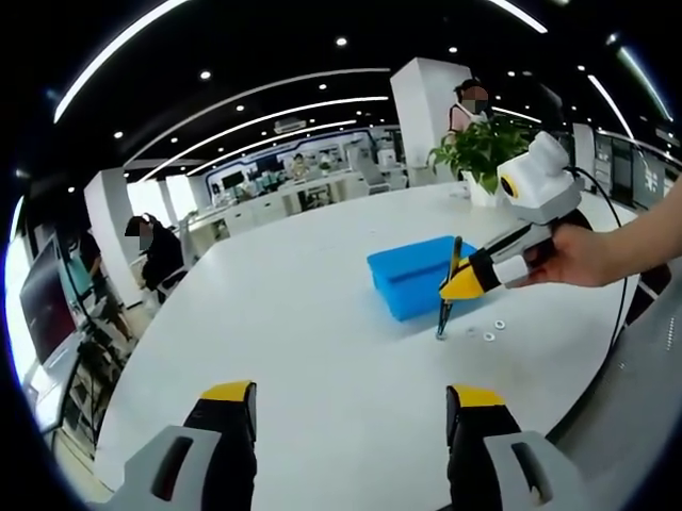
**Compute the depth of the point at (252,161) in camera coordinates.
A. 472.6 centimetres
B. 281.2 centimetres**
A

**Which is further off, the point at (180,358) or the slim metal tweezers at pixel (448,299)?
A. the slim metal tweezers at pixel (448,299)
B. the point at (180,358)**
B

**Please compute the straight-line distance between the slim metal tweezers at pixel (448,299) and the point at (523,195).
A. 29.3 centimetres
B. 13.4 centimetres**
B

